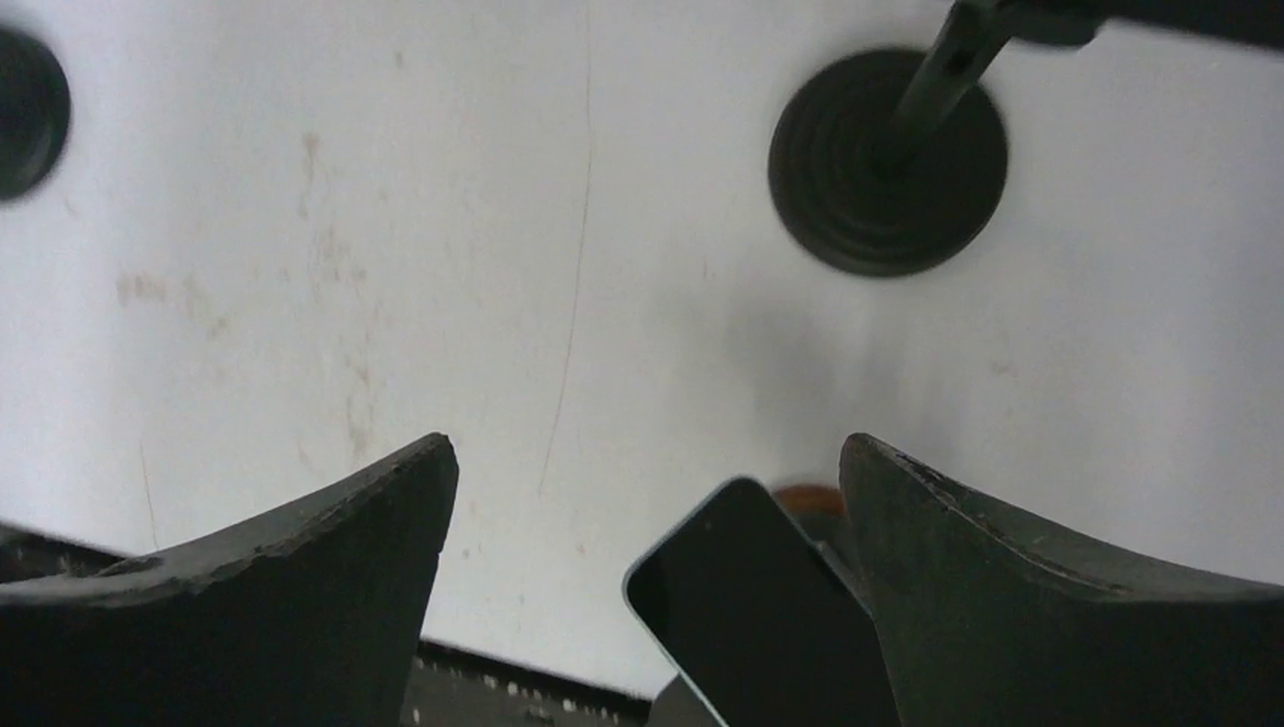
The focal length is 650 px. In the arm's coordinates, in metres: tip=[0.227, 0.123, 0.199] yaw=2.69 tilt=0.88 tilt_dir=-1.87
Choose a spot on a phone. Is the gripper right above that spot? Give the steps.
Phone: at (760, 624)
Spot straight below the gripper: (716, 392)
Error right in the picture ≈ 0.024 m
Error up in the picture ≈ -0.084 m
Picture right, in the arm's axes = (cos(yaw), sin(yaw)) = (cos(2.69), sin(2.69)) = (-0.900, 0.436)
Picture up, in the arm's axes = (-sin(yaw), cos(yaw)) = (-0.436, -0.900)
Move = error right × picture right + error up × picture up = 0.024 × (-0.900, 0.436) + (-0.084) × (-0.436, -0.900) = (0.015, 0.086) m
Goal = tip + move = (0.227, 0.123) + (0.015, 0.086) = (0.242, 0.209) m
Length of the move = √(0.015² + 0.086²) = 0.087 m
Lined up (within 0.02 m)? 0.087 ≥ 0.02, so no
